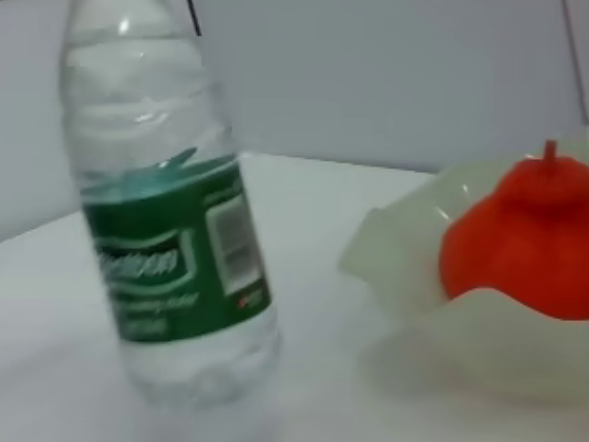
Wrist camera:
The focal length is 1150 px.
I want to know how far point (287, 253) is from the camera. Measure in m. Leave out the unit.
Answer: 0.724
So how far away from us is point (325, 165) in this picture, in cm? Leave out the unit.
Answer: 90.4
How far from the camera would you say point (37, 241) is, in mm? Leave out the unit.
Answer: 896
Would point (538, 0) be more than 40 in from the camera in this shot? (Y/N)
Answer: N
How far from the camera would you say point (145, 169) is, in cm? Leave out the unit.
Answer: 38.9
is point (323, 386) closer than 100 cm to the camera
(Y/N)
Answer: Y
